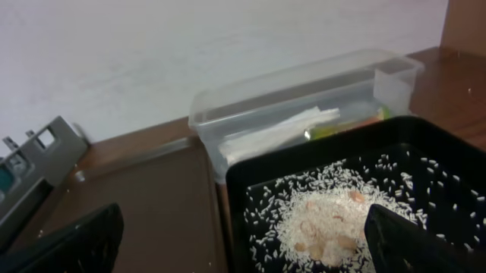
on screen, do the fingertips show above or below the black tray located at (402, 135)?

below

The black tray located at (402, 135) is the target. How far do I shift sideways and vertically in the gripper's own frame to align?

right: 8.8 inches and down: 2.8 inches

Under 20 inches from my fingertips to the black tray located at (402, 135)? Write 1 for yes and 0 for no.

1

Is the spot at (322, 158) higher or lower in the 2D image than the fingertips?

higher

